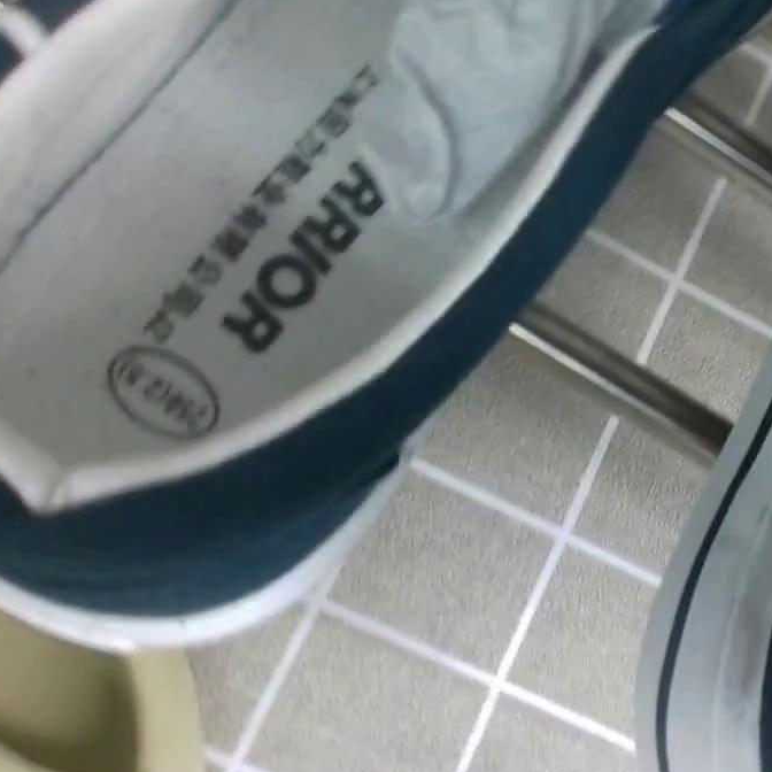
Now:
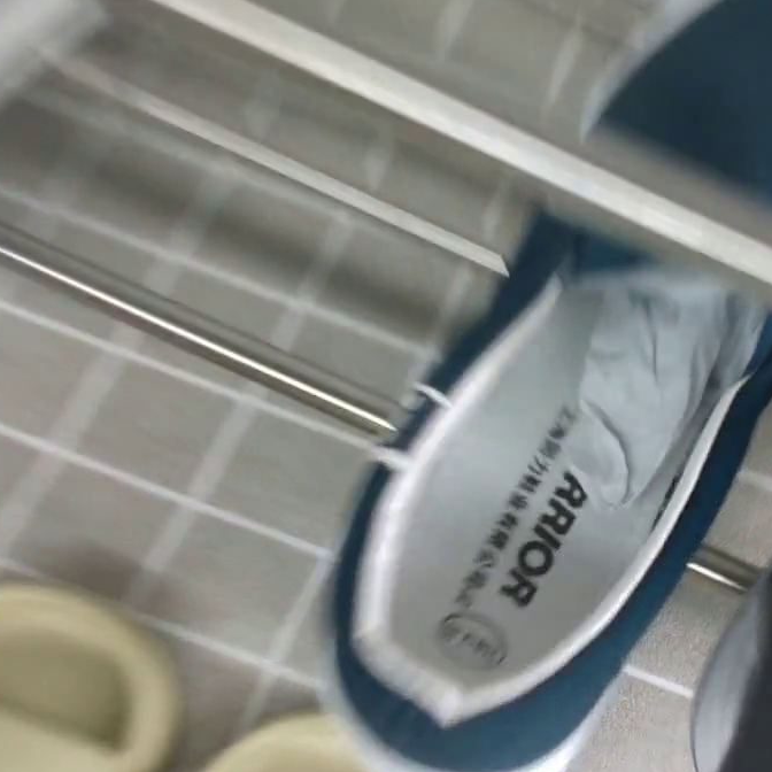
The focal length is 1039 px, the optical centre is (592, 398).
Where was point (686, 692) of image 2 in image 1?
[500, 505]
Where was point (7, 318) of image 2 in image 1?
out of view
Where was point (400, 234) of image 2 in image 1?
out of view
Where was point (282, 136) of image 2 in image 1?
out of view
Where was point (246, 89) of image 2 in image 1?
out of view
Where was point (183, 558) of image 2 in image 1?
out of view
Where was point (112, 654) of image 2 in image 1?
out of view
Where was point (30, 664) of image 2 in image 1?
out of view
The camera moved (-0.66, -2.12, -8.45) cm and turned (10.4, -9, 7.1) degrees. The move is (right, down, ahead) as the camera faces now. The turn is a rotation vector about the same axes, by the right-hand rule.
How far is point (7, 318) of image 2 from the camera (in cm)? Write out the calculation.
In image 1: out of view, so can't triangulate
Estimated depth ≈ 37.9 cm
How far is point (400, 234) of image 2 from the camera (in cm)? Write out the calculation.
In image 1: out of view, so can't triangulate
Estimated depth ≈ 40.6 cm
